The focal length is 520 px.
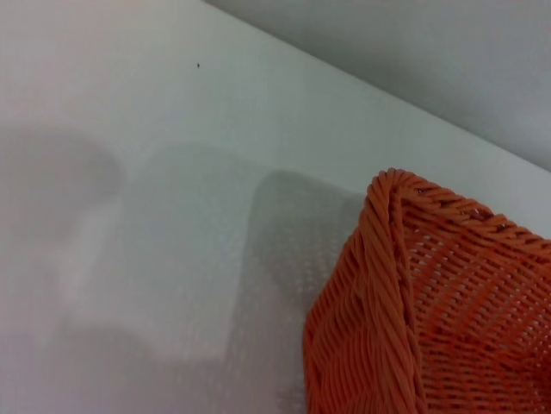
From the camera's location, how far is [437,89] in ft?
1.457

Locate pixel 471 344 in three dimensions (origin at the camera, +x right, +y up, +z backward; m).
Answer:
(0.127, -0.086, -0.335)

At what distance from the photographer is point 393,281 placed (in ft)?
0.689

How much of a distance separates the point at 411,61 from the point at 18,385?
13.85 inches

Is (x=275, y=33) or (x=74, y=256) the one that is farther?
(x=275, y=33)

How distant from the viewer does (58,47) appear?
11.63 inches

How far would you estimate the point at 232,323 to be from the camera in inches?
11.01

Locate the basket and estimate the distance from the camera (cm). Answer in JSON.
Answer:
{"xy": [430, 294], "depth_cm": 31.4}

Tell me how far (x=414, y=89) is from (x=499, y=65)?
0.068 m

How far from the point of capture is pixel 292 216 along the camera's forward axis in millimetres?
329

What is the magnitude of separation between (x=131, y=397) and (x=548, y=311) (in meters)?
0.254

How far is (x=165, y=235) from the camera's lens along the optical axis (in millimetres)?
280

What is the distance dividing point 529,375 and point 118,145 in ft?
0.985

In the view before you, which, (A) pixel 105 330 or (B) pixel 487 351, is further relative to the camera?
(B) pixel 487 351

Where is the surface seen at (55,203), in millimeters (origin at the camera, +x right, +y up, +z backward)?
(-104, 3, -258)

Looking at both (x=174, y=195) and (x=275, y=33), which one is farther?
(x=275, y=33)

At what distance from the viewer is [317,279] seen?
318 millimetres

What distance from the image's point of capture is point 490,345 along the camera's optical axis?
338 millimetres
